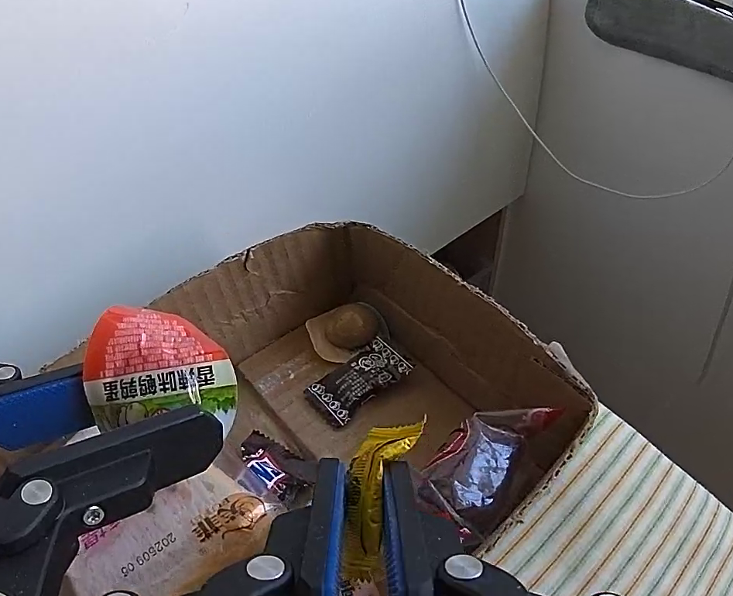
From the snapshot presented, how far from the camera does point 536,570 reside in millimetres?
171

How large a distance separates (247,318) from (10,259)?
0.473 feet

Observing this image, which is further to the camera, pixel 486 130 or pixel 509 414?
pixel 486 130

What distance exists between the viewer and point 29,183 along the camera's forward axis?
20.4 centimetres

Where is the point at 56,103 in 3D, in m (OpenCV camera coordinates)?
(-0.157, -0.106, 0.195)

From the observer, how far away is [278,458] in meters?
0.205

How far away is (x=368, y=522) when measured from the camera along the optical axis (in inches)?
4.28

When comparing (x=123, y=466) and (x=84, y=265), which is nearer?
(x=123, y=466)

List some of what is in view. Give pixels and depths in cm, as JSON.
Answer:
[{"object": "cardboard box", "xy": [510, 346], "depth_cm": 19.6}, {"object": "dark red packet", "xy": [483, 466], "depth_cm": 16.2}, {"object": "yellow packet", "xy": [372, 477], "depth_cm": 11.0}, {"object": "striped cloth", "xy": [626, 563], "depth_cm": 16.7}, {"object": "black sachet", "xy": [361, 382], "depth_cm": 22.8}, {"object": "brown round treat", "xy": [347, 328], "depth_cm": 25.0}]

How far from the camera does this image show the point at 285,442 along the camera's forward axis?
0.719 ft

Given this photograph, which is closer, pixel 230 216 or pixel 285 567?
pixel 285 567

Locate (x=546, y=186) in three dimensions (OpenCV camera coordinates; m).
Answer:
(0.230, -0.148, 0.577)

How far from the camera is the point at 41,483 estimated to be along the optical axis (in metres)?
0.072

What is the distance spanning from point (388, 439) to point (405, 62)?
328mm

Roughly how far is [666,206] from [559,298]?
22.2 centimetres

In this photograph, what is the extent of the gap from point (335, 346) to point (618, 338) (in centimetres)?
47.7

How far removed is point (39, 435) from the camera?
0.101 m

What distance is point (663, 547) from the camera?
0.554ft
